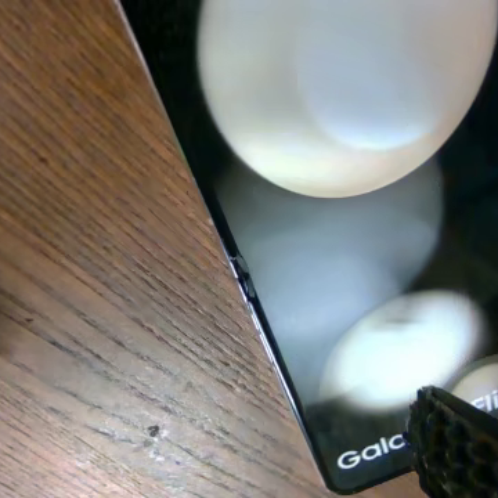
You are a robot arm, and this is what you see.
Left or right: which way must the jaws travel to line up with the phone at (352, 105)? Right.
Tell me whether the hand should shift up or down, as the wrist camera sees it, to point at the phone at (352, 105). Up.
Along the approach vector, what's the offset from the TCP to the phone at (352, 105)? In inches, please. 0.8 inches.
